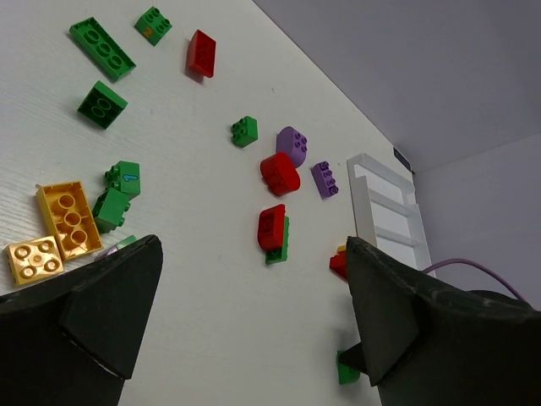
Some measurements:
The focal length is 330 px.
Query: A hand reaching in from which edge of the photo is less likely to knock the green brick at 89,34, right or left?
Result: right
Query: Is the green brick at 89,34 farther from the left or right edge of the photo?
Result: right
